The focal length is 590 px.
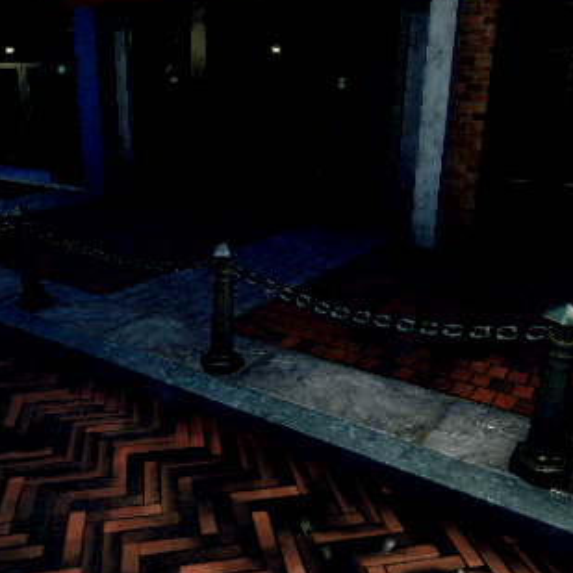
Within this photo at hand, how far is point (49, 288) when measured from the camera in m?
5.42

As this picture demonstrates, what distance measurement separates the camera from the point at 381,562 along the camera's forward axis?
8.61 feet

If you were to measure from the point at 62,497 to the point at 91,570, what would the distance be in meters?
0.53

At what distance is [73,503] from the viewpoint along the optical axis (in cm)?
288

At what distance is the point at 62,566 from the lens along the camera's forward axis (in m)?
2.51

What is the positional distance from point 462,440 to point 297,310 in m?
2.12

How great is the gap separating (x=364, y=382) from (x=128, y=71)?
750cm

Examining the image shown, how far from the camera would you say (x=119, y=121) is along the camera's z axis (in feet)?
32.3

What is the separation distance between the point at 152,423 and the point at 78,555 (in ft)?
3.51

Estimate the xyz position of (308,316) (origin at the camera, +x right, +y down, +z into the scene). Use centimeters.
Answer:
(17, 24, 502)

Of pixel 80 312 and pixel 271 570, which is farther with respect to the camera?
pixel 80 312

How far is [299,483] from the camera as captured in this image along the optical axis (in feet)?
10.2

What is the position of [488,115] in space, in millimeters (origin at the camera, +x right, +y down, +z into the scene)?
(2268, -1945, 6825)

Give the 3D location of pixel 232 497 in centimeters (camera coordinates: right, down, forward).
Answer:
(-28, 105, 298)

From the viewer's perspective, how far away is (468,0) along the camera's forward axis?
6.49 metres

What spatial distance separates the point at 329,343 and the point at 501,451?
158 cm

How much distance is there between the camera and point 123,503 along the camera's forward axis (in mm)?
2900

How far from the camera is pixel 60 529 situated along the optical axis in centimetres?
271

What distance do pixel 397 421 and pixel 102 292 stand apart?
10.3ft
